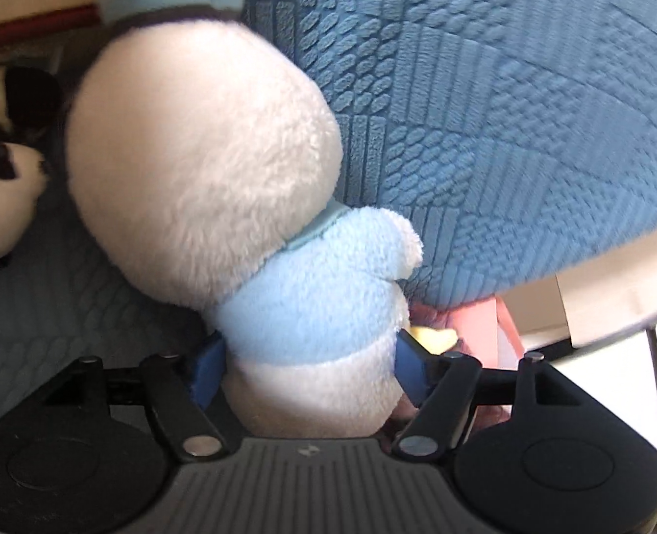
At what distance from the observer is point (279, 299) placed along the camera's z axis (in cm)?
12.4

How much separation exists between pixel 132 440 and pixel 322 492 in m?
0.04

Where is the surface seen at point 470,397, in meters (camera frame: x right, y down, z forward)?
(0.034, 0.031, 0.081)

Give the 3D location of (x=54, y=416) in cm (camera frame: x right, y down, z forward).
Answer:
(-5.9, 3.3, 6.0)

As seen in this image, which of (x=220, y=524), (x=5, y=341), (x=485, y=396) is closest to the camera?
(x=220, y=524)

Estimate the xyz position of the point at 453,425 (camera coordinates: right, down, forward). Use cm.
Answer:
(2.6, 3.3, 6.9)

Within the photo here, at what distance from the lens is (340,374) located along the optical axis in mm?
123

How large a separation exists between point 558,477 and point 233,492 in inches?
2.24

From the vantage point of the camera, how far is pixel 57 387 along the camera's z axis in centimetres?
7.3

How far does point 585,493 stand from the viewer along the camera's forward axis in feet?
0.14

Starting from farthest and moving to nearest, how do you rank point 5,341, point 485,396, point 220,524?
point 5,341, point 485,396, point 220,524

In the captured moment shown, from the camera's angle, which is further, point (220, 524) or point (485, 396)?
point (485, 396)

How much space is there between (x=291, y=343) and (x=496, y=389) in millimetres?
69

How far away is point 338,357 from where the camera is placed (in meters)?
0.12

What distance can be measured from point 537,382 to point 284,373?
0.08 metres

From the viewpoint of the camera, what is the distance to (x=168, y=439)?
0.06 metres

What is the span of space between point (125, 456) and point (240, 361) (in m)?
0.07

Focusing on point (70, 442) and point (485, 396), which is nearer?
point (70, 442)

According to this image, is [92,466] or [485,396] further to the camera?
[485,396]

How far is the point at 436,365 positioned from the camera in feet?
0.35

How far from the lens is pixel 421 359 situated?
11.2 cm

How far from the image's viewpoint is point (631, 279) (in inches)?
16.83

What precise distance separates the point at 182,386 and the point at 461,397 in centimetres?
6.6
